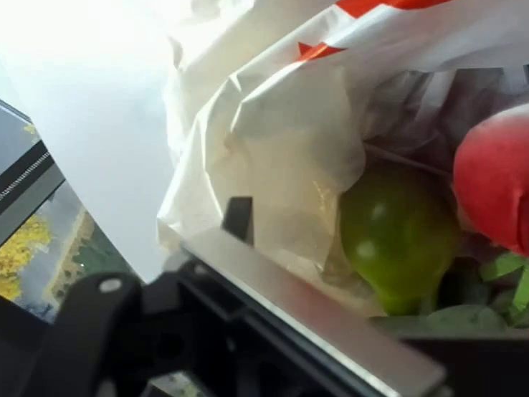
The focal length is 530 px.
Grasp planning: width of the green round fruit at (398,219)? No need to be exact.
about 0.06 m

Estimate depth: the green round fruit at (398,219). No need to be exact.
about 0.27 m

